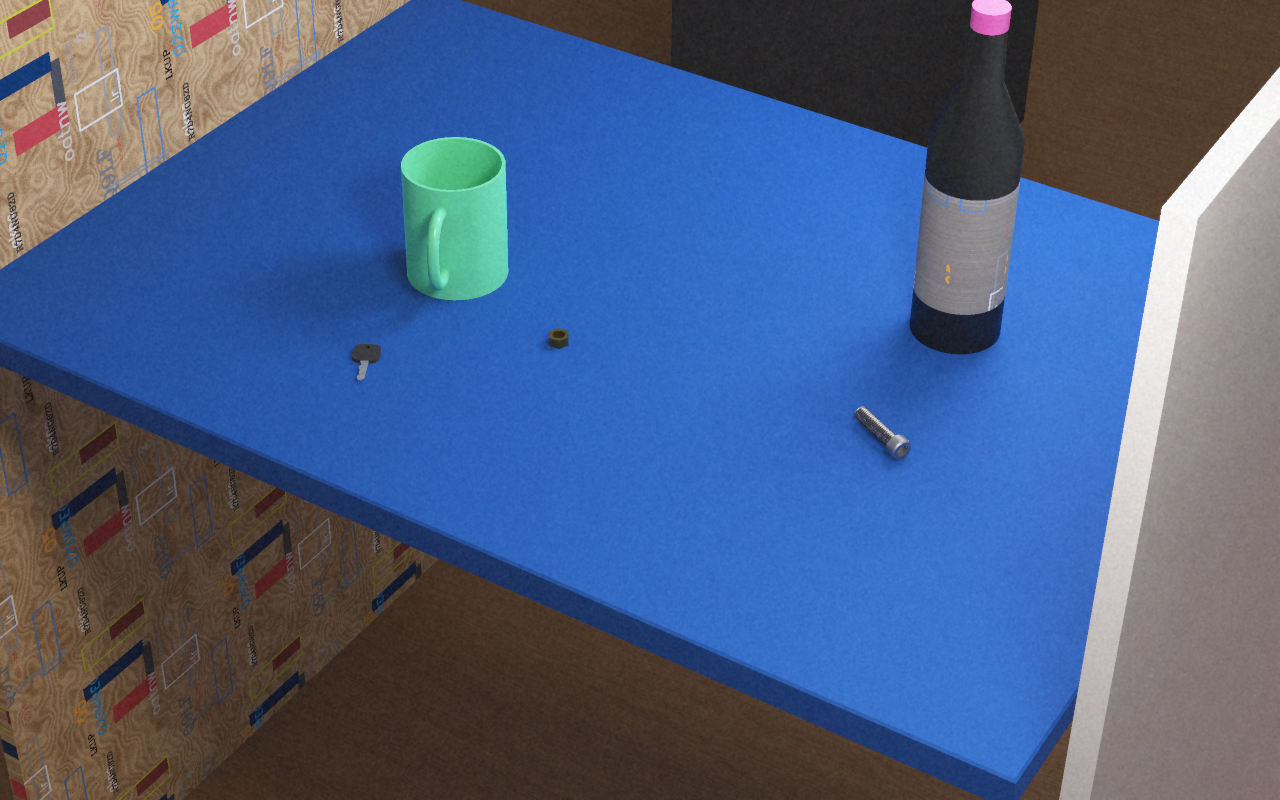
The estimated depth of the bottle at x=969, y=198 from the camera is 1.8 metres.
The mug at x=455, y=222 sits 1.9 metres from the camera.
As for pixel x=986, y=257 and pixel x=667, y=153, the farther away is pixel x=667, y=153.
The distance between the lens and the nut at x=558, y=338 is 1.9 metres.
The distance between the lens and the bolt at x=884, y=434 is 1.8 metres.
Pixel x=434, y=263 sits 1.9 metres from the camera.
